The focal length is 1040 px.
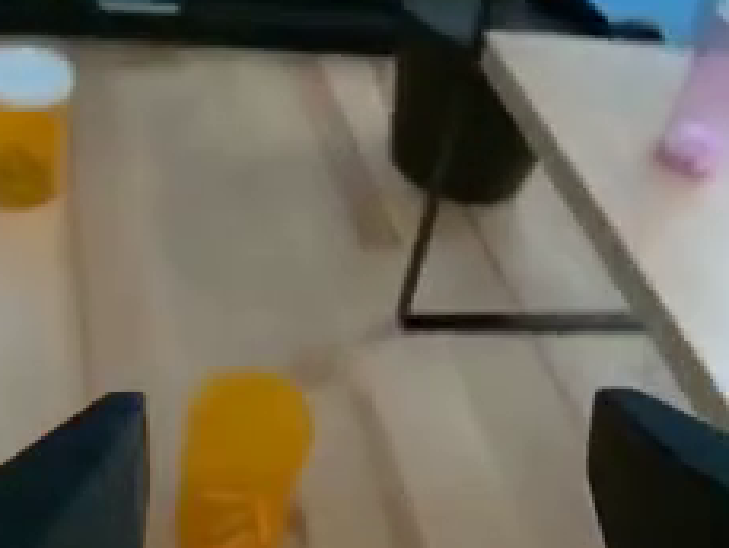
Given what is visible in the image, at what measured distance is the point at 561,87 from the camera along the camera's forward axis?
388mm

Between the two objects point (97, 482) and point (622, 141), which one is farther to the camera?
point (622, 141)

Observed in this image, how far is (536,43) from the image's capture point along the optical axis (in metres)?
0.414

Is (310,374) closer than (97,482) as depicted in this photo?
No

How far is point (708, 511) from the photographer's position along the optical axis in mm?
87

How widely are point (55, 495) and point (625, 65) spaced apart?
0.371 meters

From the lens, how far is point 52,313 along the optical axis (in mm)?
445

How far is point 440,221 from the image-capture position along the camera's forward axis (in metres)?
0.563

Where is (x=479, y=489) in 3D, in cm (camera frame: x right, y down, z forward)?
(4.5, 8.7, 42.3)

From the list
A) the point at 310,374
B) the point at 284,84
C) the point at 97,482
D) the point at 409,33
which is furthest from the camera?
the point at 284,84

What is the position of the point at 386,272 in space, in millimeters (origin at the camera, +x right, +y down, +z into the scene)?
(10, -1, 520)

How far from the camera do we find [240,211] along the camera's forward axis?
53.3 cm

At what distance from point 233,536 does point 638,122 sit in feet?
0.671

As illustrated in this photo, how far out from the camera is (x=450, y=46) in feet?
1.712

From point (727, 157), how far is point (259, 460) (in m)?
0.194

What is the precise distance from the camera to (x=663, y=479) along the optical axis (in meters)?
0.094

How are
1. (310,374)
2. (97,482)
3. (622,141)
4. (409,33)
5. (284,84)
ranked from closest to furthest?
(97,482)
(622,141)
(310,374)
(409,33)
(284,84)

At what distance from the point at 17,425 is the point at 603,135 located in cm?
24.4

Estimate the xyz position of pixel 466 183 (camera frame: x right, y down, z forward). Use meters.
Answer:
(0.054, -0.050, 0.570)

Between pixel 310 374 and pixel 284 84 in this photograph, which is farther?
pixel 284 84

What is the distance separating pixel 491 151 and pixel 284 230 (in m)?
0.119

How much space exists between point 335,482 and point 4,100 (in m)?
0.225

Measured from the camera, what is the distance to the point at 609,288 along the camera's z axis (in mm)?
549
